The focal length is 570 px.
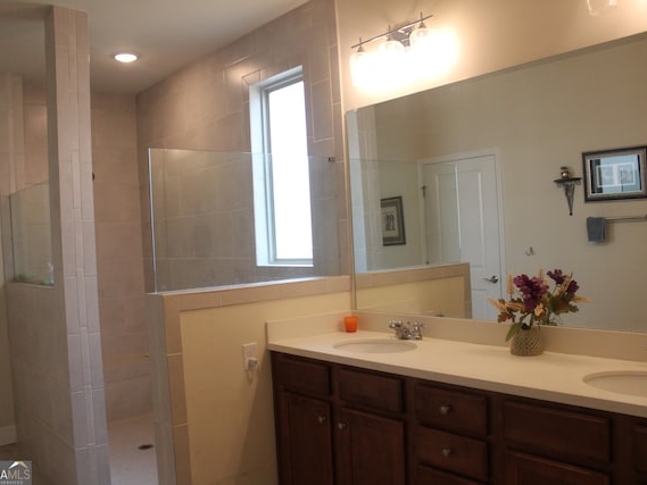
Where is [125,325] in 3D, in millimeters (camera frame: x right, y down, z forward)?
(-1687, 708, 4893)

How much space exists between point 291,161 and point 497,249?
1229 millimetres

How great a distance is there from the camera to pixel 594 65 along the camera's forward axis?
204cm

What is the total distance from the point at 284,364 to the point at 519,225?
1.19 m

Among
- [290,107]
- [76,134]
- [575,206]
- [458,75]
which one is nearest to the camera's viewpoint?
[575,206]

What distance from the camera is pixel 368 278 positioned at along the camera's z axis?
296 cm

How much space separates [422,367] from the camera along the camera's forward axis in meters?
2.07

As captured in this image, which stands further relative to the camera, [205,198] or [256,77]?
[256,77]

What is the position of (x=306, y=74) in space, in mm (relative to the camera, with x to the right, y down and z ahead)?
(-96, -945, 3223)

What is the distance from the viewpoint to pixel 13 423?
4.15m

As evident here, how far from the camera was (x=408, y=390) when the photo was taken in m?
2.11

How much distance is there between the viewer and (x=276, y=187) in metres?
3.11

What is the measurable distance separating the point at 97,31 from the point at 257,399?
238cm

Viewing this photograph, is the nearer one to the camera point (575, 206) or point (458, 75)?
point (575, 206)

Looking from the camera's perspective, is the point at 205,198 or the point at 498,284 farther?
the point at 205,198

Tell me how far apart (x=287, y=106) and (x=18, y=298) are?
220 centimetres

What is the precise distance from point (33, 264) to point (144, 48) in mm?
1597

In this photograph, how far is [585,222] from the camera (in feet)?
6.85

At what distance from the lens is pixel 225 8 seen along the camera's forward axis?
10.5 feet

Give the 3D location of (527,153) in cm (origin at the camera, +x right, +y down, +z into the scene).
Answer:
(80, -35, 226)

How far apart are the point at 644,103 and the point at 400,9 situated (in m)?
1.26

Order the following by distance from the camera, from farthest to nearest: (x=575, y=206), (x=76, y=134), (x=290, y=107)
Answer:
(x=290, y=107) → (x=76, y=134) → (x=575, y=206)

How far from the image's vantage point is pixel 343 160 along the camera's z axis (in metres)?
3.02
